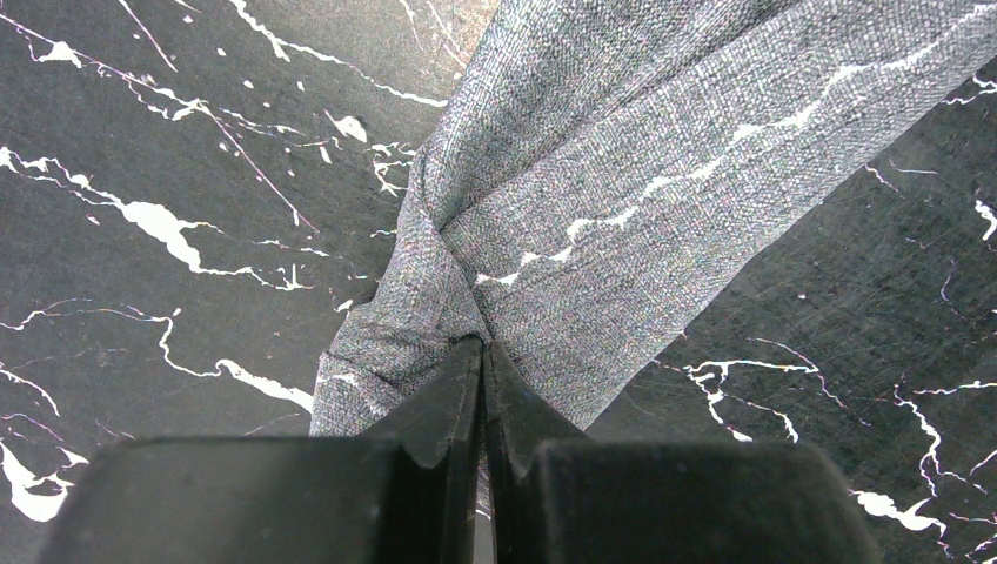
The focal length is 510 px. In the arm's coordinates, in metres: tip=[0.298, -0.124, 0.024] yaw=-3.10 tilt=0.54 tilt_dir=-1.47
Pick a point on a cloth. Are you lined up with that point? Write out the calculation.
Cloth: at (655, 123)
Going straight down, the gripper lands at: (483, 329)
Gap right in the image ~ 0.042 m
Gap up in the image ~ 0.063 m
Image right, in the arm's axes = (cos(yaw), sin(yaw)) = (cos(-3.10), sin(-3.10)) = (-0.999, -0.042)
Image up, in the arm's axes = (-sin(yaw), cos(yaw)) = (0.042, -0.999)
Move = gap right * image right + gap up * image up = 0.042 * (-0.999, -0.042) + 0.063 * (0.042, -0.999) = (-0.039, -0.065) m
Goal = tip + move = (0.298, -0.124) + (-0.039, -0.065) = (0.259, -0.189) m
Distance to move = sqrt((-0.039)**2 + (-0.065)**2) = 0.076 m
Lined up (within 0.02 m)? 0.076 >= 0.02, so no
